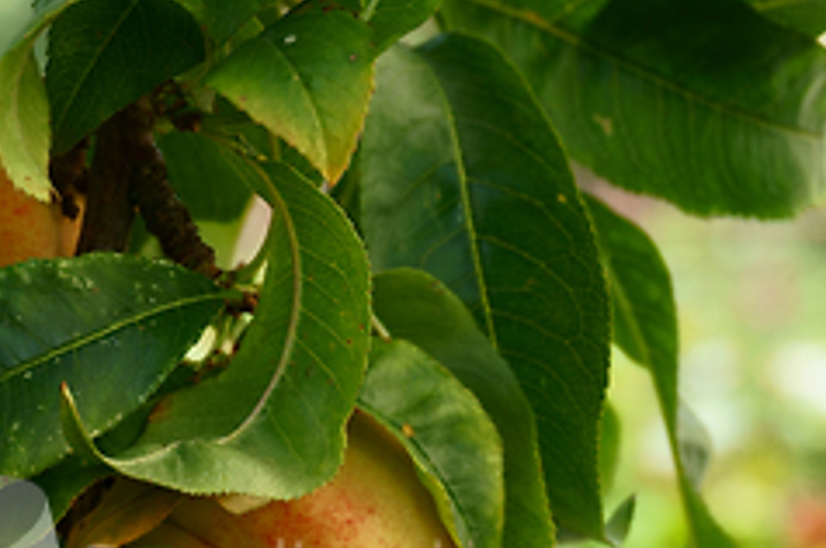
the sunlit leaf at pixel (494, 237) how wide
A rough figure will do. ~0.04 meters
Depth reading at the sunlit leaf at pixel (494, 237)? A rough figure will do. ~0.39 meters
